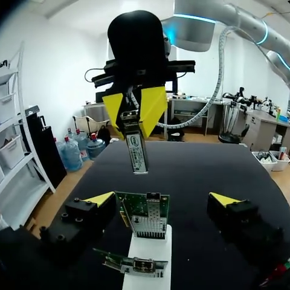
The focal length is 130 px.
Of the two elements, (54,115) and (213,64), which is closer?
(54,115)

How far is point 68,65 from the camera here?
1.739m

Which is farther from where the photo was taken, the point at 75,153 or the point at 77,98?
the point at 77,98

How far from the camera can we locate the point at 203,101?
212.1 centimetres

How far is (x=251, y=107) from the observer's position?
144.0 cm

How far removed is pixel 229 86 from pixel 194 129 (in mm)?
1355

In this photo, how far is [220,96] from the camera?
2.331 metres

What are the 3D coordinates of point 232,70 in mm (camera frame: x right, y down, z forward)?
(1901, -1709, 1986)

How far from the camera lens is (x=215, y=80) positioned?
224.3cm

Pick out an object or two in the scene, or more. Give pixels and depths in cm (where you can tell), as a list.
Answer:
- network port (155, 197): 13.0 cm
- green network card (143, 214): 15.5 cm
- white stand (149, 253): 17.2 cm
- optical module (137, 155)

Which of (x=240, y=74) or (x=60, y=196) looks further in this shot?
(x=240, y=74)

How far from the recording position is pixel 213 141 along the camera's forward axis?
227.0 cm

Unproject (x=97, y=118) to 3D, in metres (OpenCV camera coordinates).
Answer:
(-1.241, -0.683, 3.052)

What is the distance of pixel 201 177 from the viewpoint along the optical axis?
0.358 metres

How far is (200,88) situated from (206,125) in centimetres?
85.1

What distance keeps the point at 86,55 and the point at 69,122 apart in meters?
1.575

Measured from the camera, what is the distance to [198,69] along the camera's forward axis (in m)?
2.270

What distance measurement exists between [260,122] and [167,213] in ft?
6.194
